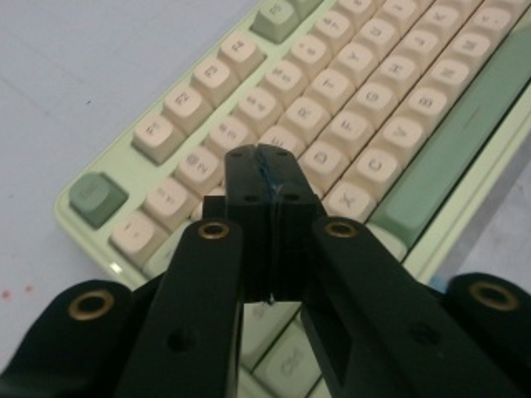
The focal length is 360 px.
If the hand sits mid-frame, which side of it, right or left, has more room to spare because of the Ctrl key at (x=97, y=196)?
right
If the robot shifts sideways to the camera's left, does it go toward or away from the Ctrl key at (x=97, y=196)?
toward
